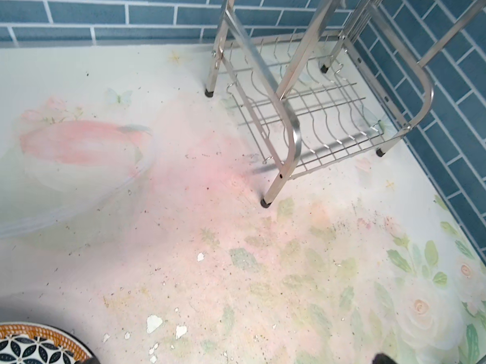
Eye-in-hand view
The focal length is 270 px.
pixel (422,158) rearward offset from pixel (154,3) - 162 millimeters.
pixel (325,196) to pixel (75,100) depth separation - 65 millimeters.
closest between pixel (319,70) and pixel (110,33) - Pixel (110,33).
